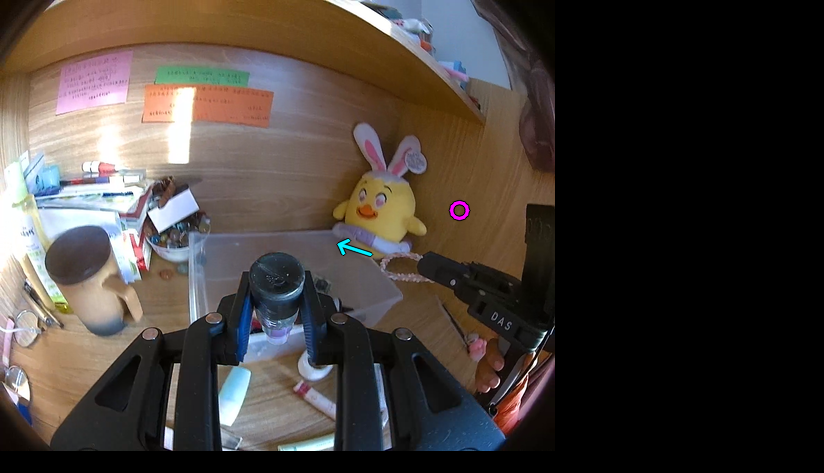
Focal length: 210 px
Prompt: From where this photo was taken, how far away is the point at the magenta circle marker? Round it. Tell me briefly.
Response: 30 cm, roughly.

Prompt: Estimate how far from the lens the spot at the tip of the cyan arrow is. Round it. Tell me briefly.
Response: Estimated at 37 cm.

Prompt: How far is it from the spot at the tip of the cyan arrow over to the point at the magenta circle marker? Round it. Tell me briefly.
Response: Looks like 26 cm.

